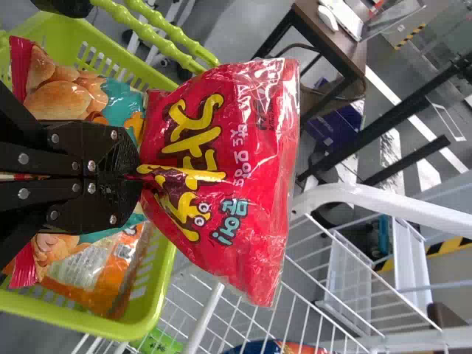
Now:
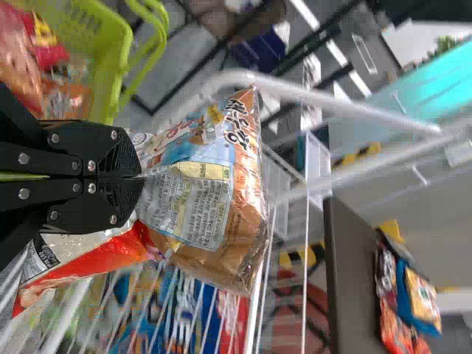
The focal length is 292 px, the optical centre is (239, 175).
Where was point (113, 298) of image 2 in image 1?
out of view
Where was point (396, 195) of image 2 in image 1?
out of view
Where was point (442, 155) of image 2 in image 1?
out of view
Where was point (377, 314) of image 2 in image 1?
out of view
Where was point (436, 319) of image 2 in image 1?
out of view
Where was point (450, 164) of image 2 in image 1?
out of view
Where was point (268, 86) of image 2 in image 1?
[396, 210]
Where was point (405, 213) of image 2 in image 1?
out of view
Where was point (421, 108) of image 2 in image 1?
out of view
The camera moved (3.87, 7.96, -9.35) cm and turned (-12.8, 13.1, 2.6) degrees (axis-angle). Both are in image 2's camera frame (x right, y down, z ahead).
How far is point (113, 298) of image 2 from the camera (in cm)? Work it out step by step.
Match in image 1: out of view, so can't triangulate
Estimated depth ≈ 48.1 cm
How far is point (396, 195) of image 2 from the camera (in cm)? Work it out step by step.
Match in image 1: out of view, so can't triangulate
Estimated depth ≈ 155.9 cm
